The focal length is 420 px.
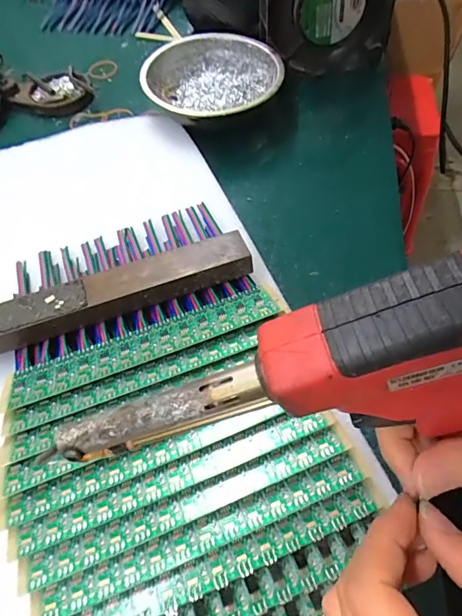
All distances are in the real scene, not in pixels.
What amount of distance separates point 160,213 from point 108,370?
0.19 meters

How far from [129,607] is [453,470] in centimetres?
15.1

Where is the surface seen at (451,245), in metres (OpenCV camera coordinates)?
(0.652, -0.185, 1.228)

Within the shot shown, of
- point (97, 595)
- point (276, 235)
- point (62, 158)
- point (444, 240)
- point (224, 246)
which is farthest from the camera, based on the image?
point (444, 240)

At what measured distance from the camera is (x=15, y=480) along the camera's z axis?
0.20 m

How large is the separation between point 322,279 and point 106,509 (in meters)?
0.20

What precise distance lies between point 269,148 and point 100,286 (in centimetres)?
21.9

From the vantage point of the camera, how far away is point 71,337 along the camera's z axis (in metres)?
0.26

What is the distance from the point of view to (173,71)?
42.5cm

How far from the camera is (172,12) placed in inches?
23.12

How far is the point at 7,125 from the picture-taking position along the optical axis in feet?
1.42

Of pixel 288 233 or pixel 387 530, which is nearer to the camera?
pixel 387 530

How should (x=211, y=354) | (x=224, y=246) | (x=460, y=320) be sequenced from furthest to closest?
(x=224, y=246) → (x=211, y=354) → (x=460, y=320)

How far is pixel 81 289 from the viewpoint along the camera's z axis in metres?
0.26

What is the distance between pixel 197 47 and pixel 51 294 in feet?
1.05

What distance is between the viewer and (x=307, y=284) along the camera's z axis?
298mm

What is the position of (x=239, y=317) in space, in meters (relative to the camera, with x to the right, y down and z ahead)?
(0.005, 0.006, 0.244)

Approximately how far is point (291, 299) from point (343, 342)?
0.17m

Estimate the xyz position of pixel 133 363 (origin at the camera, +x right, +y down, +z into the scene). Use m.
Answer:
(-0.054, 0.031, 0.232)

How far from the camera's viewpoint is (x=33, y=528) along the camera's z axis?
7.77 inches

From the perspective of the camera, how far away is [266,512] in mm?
199

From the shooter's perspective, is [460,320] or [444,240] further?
[444,240]

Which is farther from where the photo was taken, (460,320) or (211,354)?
(211,354)
